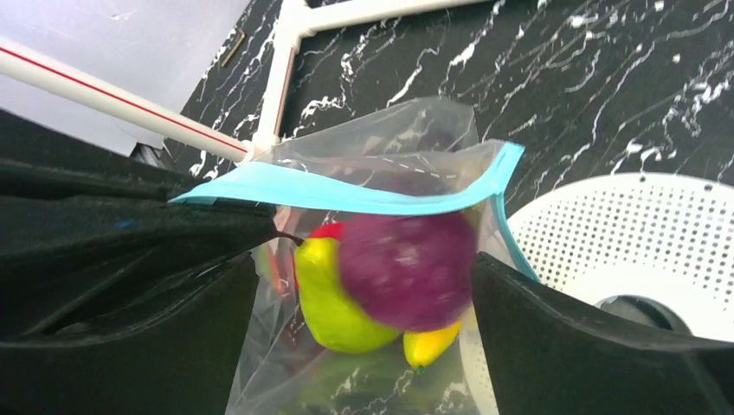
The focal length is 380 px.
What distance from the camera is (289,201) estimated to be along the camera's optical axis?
0.336ft

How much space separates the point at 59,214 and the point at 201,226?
0.104ft

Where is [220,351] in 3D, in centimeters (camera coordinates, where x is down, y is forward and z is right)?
(4.2, 11.1, -4.4)

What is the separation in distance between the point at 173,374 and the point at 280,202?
0.048 m

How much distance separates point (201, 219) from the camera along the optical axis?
0.106 metres

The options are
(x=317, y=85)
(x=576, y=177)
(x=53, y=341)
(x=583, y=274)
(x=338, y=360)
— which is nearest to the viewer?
(x=53, y=341)

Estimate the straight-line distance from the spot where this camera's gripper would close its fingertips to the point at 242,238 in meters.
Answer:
0.049

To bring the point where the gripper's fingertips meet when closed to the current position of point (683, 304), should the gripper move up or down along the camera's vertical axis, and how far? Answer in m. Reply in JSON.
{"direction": "down", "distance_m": 0.031}

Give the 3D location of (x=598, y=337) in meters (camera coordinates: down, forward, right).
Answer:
(0.023, 0.067, 0.042)

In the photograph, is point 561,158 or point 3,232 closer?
point 3,232

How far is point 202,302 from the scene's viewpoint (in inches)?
3.91

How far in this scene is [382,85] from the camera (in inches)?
16.36

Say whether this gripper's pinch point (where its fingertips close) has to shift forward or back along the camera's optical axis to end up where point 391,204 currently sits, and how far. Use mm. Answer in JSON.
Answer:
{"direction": "back", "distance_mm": 42}

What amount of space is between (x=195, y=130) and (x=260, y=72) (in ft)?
0.651

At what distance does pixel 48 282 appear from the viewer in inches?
3.42

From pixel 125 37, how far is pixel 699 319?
69.7 centimetres

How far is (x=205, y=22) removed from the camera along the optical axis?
0.587 m

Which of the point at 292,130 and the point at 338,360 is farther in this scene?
the point at 292,130

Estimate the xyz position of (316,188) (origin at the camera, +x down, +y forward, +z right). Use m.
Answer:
(-0.007, 0.106, -0.014)

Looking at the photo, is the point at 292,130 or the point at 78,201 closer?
the point at 78,201

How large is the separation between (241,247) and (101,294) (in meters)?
0.039

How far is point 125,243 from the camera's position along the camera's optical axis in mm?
92

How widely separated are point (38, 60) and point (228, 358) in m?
0.287

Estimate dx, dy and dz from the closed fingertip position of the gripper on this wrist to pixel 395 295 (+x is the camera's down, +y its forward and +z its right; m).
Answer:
(0.017, 0.011, 0.014)

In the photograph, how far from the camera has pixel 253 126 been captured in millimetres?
514

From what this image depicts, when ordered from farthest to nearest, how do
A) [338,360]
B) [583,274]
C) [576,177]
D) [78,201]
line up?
[338,360] > [576,177] > [583,274] > [78,201]

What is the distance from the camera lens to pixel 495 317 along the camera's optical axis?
0.391 ft
